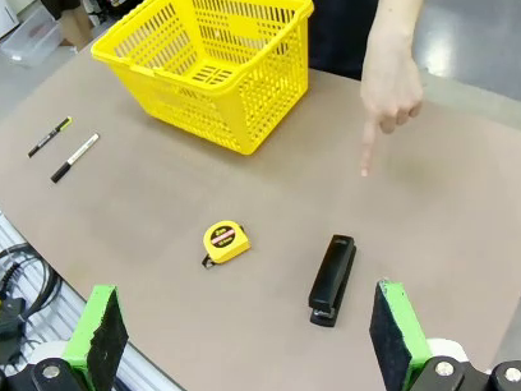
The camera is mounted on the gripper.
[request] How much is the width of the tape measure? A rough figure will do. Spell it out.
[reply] six centimetres
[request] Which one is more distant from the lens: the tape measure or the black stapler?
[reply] the tape measure
